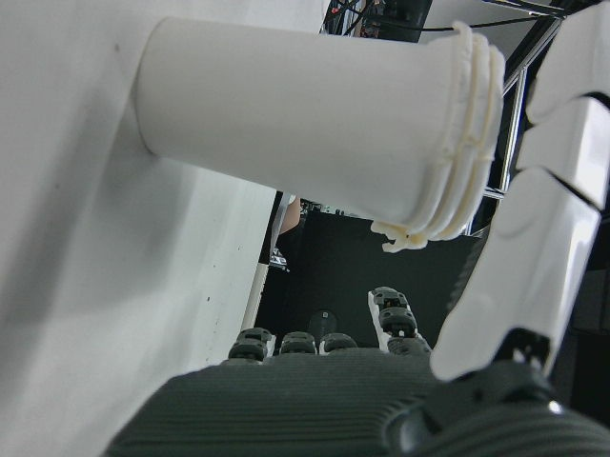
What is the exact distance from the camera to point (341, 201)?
160 mm

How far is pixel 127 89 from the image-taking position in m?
0.149

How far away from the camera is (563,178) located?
8.5 cm

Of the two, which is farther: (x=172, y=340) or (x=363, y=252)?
(x=363, y=252)

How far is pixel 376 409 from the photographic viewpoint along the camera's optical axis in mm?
82

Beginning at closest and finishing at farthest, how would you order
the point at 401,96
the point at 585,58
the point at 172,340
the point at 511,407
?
the point at 511,407, the point at 585,58, the point at 401,96, the point at 172,340

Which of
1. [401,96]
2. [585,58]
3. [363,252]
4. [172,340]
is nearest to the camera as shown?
[585,58]

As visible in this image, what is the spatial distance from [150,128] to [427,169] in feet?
0.324

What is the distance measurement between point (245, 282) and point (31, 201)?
335 mm

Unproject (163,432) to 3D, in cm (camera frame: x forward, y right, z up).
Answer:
(8.0, -2.6, -3.7)

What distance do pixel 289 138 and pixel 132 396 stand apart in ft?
0.505

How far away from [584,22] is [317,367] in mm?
101

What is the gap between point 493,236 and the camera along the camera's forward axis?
0.091 meters

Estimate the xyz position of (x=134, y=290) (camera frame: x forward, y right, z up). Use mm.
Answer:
(191, -74, -26)

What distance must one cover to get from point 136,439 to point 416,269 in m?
0.680

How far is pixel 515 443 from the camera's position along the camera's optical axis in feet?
0.218

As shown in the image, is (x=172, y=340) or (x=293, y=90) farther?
(x=172, y=340)

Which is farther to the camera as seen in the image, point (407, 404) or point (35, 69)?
point (35, 69)

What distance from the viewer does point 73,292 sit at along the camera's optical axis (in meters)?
0.144

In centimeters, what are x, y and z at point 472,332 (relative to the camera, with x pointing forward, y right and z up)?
(8.5, 3.2, -2.0)

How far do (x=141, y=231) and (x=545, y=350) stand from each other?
0.155 meters

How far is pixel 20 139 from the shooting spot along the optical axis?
0.349 ft

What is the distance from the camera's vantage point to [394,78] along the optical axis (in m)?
0.138
